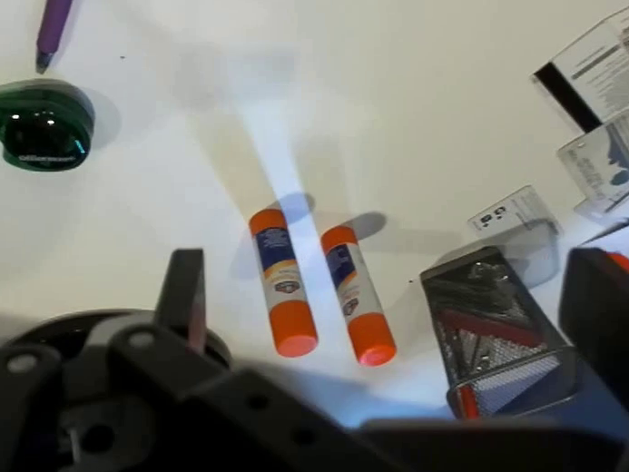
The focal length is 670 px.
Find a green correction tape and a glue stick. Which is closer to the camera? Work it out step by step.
Green correction tape: at (34, 113), depth ≈ 35.7 cm
Glue stick: at (368, 331), depth ≈ 43.9 cm
Compare the depths: 35.7 < 43.9
Closer to the camera: green correction tape
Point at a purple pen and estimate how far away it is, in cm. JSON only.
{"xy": [54, 4], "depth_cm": 32.6}
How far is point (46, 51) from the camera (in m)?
0.344
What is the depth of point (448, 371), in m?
0.492
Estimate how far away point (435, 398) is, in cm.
71.3
